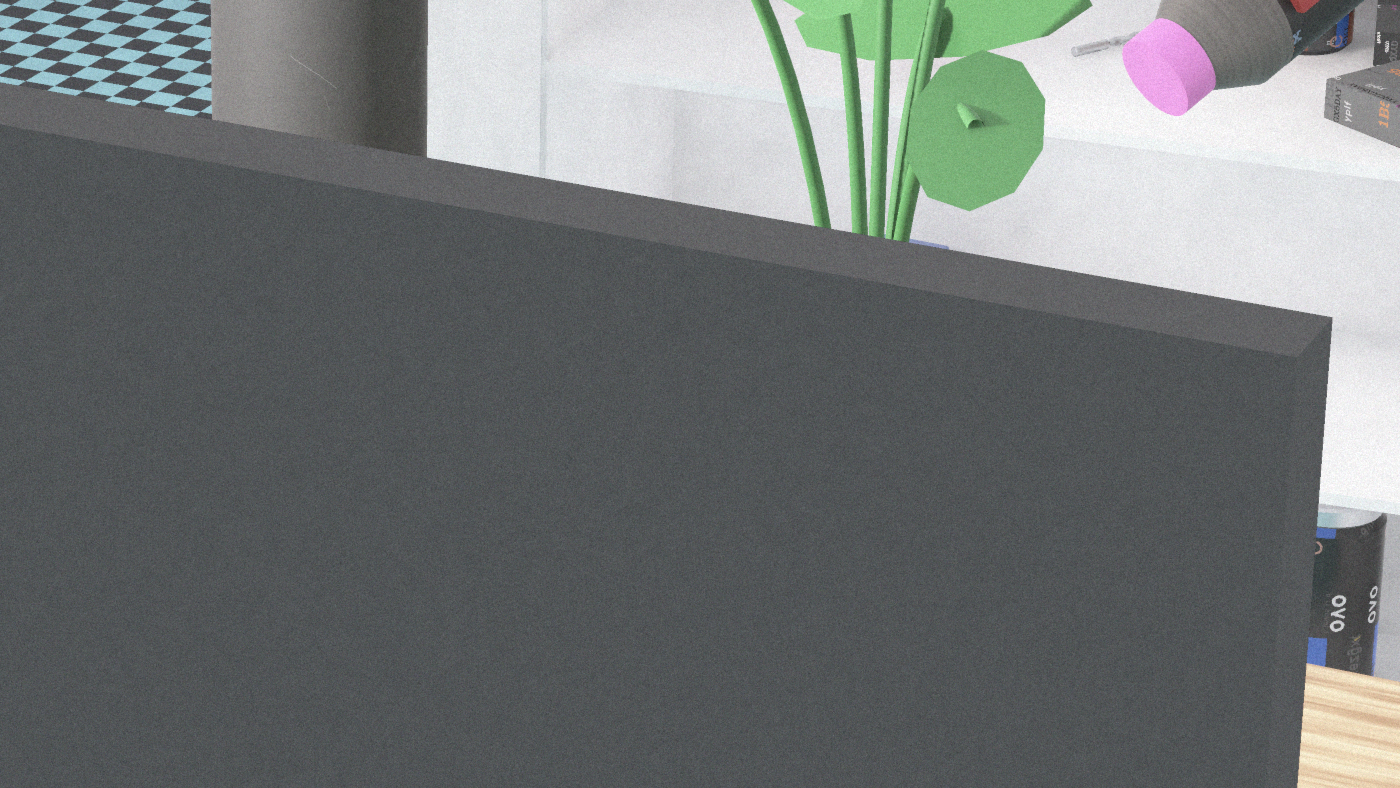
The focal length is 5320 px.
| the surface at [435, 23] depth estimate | 10.9 feet |
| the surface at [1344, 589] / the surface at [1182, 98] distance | 6.6 feet |
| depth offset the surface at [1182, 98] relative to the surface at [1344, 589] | -6.5 feet |
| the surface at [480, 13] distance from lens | 11.2 feet |
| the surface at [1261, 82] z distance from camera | 5.8 feet |
